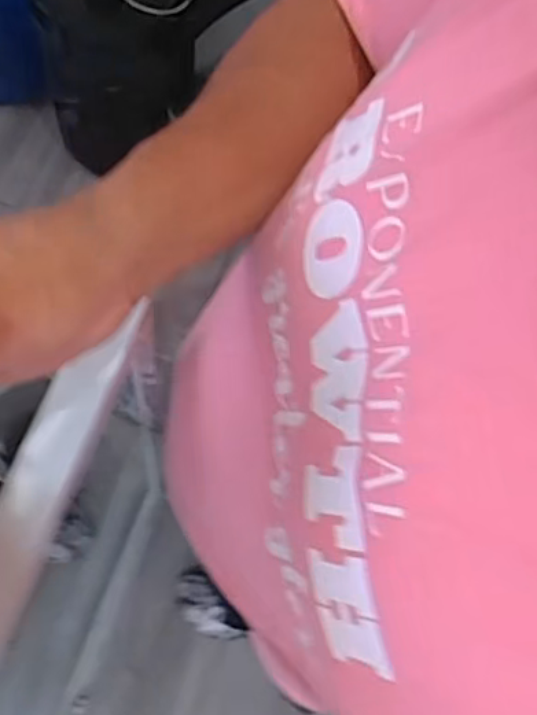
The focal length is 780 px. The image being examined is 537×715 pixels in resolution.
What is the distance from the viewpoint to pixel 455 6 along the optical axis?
0.883 feet

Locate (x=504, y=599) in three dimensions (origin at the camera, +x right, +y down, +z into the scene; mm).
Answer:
(61, 63, 231)

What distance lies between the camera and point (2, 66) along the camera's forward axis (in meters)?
1.48

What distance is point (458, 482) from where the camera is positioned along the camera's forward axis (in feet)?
0.79

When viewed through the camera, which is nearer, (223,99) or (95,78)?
(223,99)

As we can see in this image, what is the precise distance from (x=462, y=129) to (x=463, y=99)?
1.1 cm

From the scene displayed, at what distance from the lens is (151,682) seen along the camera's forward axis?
133.4 cm

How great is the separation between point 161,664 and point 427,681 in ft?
3.89

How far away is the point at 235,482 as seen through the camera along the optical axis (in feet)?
1.25

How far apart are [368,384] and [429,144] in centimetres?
8.2

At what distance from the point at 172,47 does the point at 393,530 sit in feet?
3.46

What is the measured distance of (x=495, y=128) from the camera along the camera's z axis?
0.24 meters

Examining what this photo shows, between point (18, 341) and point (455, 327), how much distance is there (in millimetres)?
137

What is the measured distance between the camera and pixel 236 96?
0.36 metres

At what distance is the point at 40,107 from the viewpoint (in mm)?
1623

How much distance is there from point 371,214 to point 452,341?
5.8 cm

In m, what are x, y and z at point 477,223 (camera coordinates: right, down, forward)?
(0.060, -0.041, 0.240)

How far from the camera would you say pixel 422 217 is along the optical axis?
0.26 m

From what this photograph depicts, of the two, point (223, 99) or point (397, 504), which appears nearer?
point (397, 504)

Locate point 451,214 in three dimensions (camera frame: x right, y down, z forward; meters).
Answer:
(0.055, -0.045, 0.249)

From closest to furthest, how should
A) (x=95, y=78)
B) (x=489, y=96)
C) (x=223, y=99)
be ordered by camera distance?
1. (x=489, y=96)
2. (x=223, y=99)
3. (x=95, y=78)

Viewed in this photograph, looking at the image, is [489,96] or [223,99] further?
[223,99]

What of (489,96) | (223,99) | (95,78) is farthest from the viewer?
(95,78)
